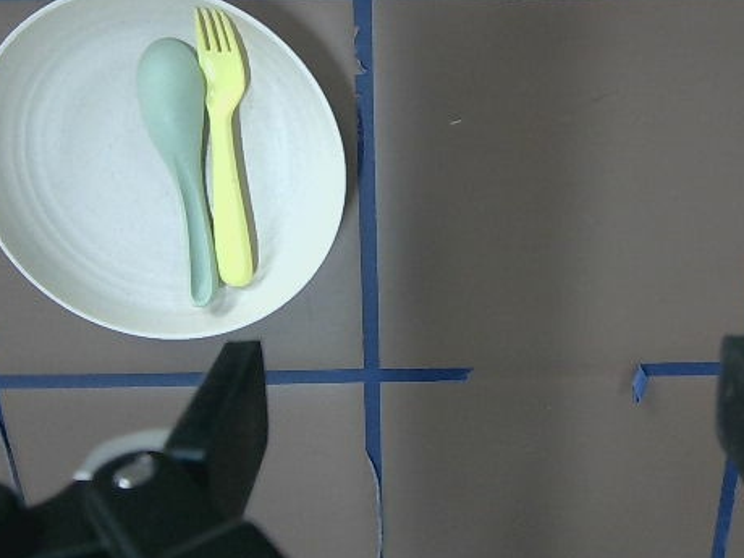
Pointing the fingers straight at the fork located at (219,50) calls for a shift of thirteen centimetres to the left and five centimetres up.
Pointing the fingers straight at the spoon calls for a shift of sixteen centimetres to the left and three centimetres up.
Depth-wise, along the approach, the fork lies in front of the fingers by twenty-five centimetres.
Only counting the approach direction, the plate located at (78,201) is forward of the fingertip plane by twenty-seven centimetres.
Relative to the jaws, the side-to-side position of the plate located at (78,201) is twenty-two centimetres to the left.
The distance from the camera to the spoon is forty-one centimetres.
